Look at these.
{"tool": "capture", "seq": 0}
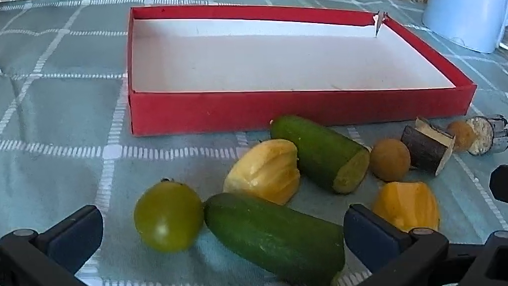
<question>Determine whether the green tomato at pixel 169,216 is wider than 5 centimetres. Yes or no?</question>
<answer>no</answer>
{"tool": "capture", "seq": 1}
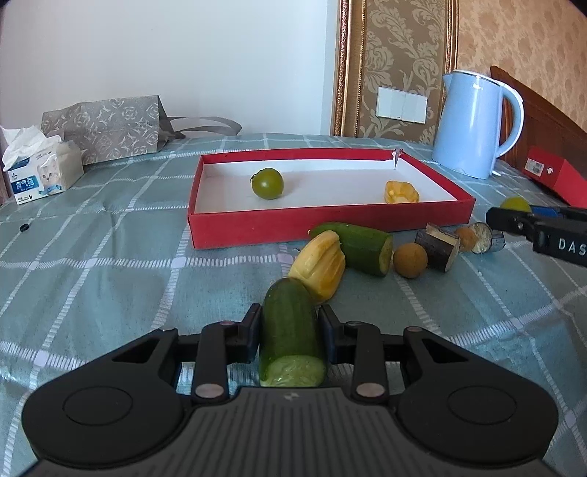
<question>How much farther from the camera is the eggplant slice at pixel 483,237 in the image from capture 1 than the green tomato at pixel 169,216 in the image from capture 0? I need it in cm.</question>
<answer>6.8</answer>
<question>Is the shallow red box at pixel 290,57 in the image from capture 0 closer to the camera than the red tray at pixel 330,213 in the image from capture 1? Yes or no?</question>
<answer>no</answer>
